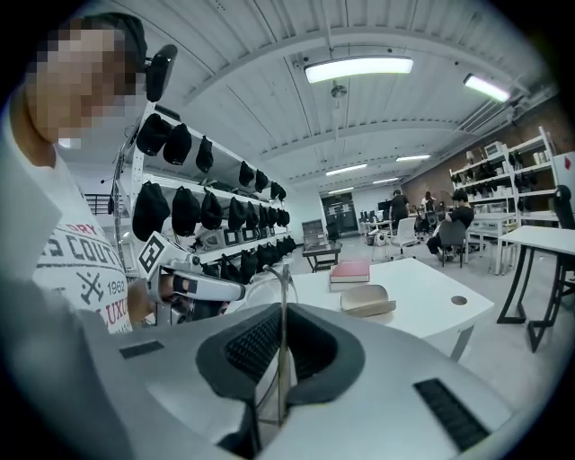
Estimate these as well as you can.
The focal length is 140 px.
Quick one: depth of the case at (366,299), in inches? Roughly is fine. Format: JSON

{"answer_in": 16}

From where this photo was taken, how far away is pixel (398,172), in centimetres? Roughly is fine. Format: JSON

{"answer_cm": 412}

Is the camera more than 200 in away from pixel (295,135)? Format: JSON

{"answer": false}

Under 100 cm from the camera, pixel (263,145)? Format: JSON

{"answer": false}

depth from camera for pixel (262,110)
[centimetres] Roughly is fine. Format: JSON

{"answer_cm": 161}

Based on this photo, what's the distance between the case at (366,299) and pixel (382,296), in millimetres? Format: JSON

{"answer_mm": 57}

